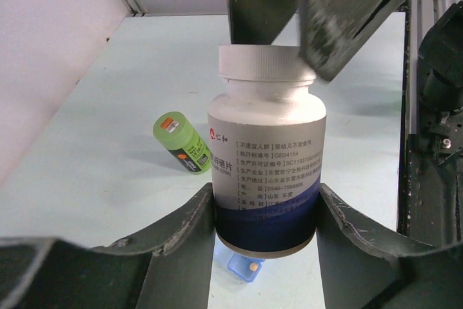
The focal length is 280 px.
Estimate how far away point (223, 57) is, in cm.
10.2
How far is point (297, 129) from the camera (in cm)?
10.1
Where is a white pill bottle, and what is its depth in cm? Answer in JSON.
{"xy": [265, 115], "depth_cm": 9.9}
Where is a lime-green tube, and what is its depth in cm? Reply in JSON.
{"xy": [175, 132], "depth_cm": 37.6}
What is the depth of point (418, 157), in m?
0.397
